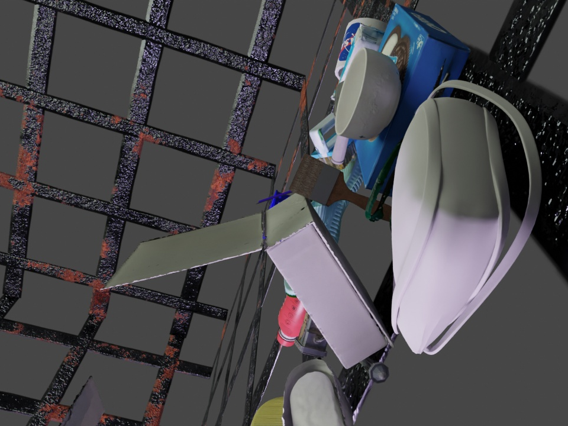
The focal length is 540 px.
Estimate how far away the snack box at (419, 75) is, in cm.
72.3
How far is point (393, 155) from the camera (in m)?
0.579
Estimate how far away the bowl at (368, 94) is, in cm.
62.9
